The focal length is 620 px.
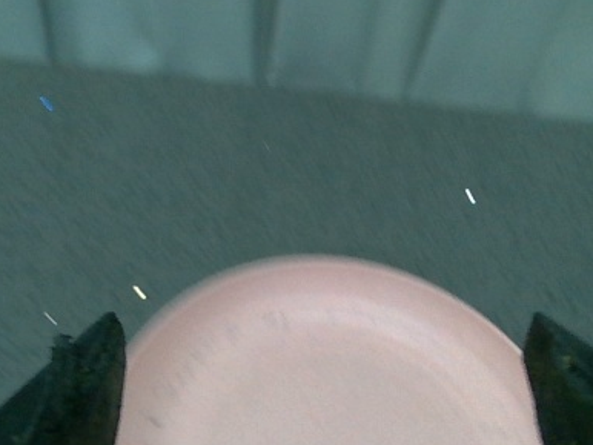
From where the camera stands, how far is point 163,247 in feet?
1.310

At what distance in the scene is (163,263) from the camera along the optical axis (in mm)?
390

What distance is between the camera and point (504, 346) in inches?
13.24

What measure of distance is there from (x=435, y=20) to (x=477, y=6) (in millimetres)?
33

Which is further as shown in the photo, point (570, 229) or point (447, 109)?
point (447, 109)

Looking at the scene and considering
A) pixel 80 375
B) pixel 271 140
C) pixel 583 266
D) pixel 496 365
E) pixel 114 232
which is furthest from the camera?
pixel 271 140

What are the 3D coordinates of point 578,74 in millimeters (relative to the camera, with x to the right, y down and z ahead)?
(243, -128, 543)

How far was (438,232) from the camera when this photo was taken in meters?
0.447

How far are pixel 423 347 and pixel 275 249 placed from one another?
0.117 m

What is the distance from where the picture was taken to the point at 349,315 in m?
0.361

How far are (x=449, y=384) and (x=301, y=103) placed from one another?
0.974ft

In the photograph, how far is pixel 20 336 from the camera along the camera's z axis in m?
0.336

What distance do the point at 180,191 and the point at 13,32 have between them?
0.241 m

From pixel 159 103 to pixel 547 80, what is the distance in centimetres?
34.0

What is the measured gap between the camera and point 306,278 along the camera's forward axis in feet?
1.178

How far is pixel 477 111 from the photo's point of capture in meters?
0.571

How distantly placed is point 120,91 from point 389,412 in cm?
35.9

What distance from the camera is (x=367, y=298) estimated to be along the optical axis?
0.362m

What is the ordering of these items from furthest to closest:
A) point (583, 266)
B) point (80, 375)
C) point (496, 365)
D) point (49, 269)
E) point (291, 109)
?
point (291, 109)
point (583, 266)
point (49, 269)
point (496, 365)
point (80, 375)

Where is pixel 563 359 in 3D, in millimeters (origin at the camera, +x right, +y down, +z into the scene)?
(38, 20, 90)

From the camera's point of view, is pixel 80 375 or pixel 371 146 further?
pixel 371 146

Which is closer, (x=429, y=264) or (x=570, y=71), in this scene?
(x=429, y=264)

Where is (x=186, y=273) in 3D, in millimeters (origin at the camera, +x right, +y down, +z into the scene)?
(-70, 33, 386)
